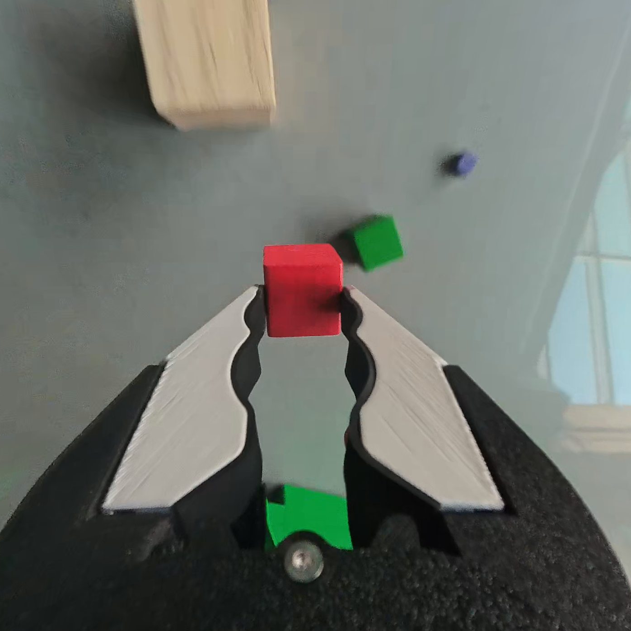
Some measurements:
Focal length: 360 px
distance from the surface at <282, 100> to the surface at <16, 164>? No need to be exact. 15 centimeters
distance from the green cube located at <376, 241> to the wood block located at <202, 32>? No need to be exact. 12 centimeters
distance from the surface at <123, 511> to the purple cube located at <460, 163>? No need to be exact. 23 centimeters
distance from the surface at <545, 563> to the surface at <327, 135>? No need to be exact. 21 centimeters
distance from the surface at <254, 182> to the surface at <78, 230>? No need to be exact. 10 centimeters
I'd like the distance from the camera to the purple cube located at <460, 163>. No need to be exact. 22 centimeters
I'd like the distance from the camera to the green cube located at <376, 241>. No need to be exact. 21 centimeters
